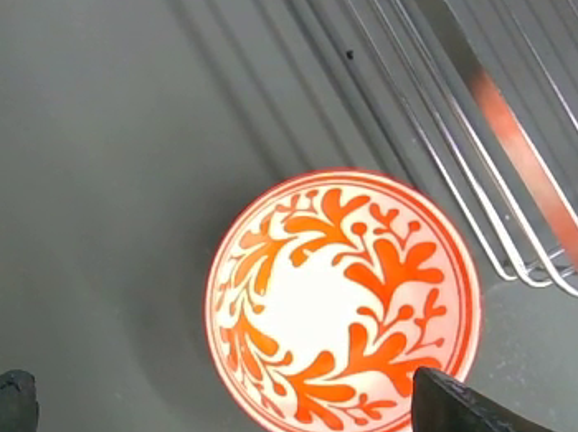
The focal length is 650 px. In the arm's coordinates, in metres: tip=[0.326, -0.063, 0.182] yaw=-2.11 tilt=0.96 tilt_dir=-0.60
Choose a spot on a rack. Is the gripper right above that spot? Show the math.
Rack: pixel (540, 55)
Where the gripper would land: (200, 372)
Offset right in the picture: about 0.180 m
Offset up in the picture: about 0.163 m
Picture right, in the arm's axes = (cos(yaw), sin(yaw)) = (cos(-2.11), sin(-2.11)) = (-0.513, -0.858)
Picture up, in the arm's axes = (-sin(yaw), cos(yaw)) = (0.858, -0.513)
Move = offset right * picture right + offset up * picture up = 0.180 * (-0.513, -0.858) + 0.163 * (0.858, -0.513) = (0.048, -0.238) m
New position = tip + move = (0.326, -0.063) + (0.048, -0.238) = (0.374, -0.301) m
Distance to move = sqrt(0.048^2 + (-0.238)^2) = 0.243 m
Lined up (within 0.02 m)? 0.243 >= 0.02, so no
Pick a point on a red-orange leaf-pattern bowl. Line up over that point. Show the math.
Red-orange leaf-pattern bowl: pixel (345, 286)
Where the gripper would land: (200, 372)
Offset right in the picture: about 0.069 m
Offset up in the picture: about 0.040 m
Picture right, in the arm's axes = (cos(yaw), sin(yaw)) = (cos(-2.11), sin(-2.11)) = (-0.513, -0.858)
Picture up, in the arm's axes = (-sin(yaw), cos(yaw)) = (0.858, -0.513)
Move = offset right * picture right + offset up * picture up = 0.069 * (-0.513, -0.858) + 0.040 * (0.858, -0.513) = (-0.001, -0.080) m
New position = tip + move = (0.326, -0.063) + (-0.001, -0.080) = (0.325, -0.143) m
Distance to move = sqrt((-0.001)^2 + (-0.080)^2) = 0.080 m
Lined up to begin with (within 0.02 m)? 0.080 >= 0.02, so no
